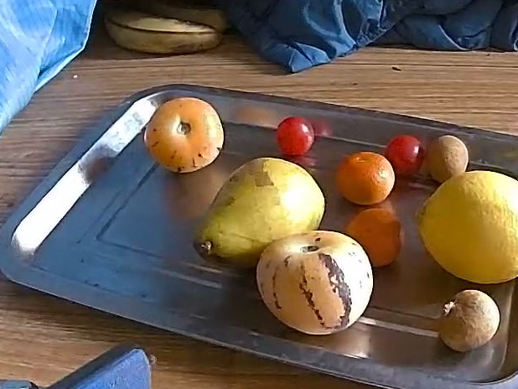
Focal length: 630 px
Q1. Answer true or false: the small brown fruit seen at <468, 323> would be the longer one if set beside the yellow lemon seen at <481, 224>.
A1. false

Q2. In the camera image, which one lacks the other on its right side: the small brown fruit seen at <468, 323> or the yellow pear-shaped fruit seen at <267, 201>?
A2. the small brown fruit

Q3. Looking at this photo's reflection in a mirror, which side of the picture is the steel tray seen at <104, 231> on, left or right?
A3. right

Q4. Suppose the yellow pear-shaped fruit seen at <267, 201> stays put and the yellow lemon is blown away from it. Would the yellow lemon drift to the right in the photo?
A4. yes

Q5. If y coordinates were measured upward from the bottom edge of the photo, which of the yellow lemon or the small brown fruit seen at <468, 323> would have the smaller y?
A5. the small brown fruit

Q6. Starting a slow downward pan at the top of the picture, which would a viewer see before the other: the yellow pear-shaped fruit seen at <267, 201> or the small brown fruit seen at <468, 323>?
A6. the yellow pear-shaped fruit

